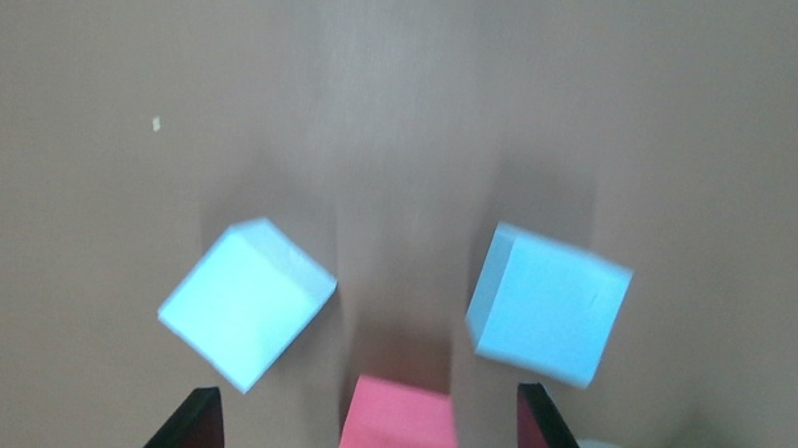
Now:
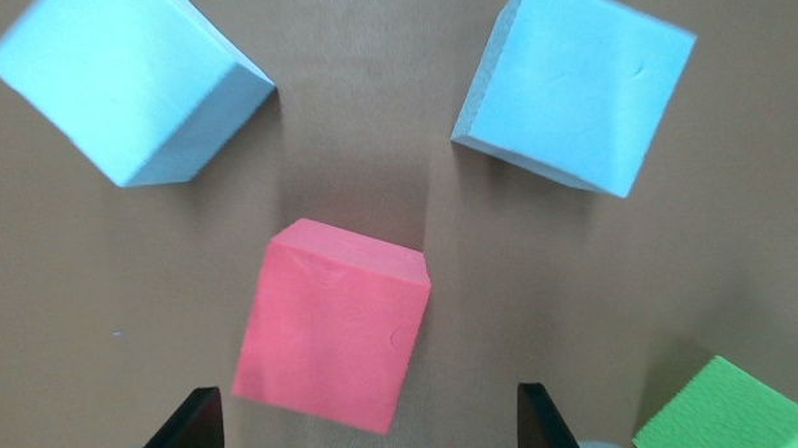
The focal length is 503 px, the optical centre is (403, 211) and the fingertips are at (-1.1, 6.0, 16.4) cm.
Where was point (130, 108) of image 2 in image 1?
[251, 341]
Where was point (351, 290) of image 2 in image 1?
out of view
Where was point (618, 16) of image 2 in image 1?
[578, 263]
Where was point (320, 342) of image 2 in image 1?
out of view
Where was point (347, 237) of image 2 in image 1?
[395, 395]
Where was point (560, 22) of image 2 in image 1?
[537, 269]
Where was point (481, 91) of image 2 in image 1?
[485, 309]
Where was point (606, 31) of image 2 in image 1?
[570, 274]
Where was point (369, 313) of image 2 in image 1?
out of view
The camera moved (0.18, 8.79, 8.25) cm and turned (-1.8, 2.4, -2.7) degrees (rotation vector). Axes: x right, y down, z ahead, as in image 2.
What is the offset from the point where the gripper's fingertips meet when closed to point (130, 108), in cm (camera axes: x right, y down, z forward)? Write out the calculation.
Same point in image 1: (251, 341)
Lens distortion: small
Without the rotation = (251, 341) rotated by (1.8, -2.4, 2.7) degrees = (223, 318)
Parallax in y = 318 - 108 = 210 px
Pixels from centre = 318 - 211 = 107 px
Depth = (focal length * move down - pixels from centre * move ahead) / parallax = (503 * 8.79 - 107 * 8.25) / 210 = (4421.37 - 882.75) / 210 = 3538.62 / 210 = 16.9 cm
Right of the camera = (x - centre x) * depth / focal length = (130 - 403) * 16.9 / 503 = -9.2 cm
Down from the camera = (y - centre y) * depth / focal length = (108 - 211) * 16.9 / 503 = -3.5 cm
Offset = (right, down, depth) - fingertips = (-9.2, -3.5, 16.9) - (-1.1, 6.0, 16.4) = (-8.1, -9.5, 0.5) cm
Between the fingers? no
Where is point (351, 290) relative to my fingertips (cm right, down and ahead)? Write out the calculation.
Same point in image 1: out of view, so can't triangulate
Estimated depth ~ 17.7 cm
Right of the camera = (x - centre x) * depth / focal length = (351 - 403) * 17.7 / 503 = -1.8 cm
Down from the camera = (y - centre y) * depth / focal length = (290 - 211) * 17.7 / 503 = 2.8 cm
Offset = (right, down, depth) - fingertips = (-1.8, 2.8, 17.7) - (-1.1, 6.0, 16.4) = (-0.7, -3.2, 1.3) cm
Between the fingers? no
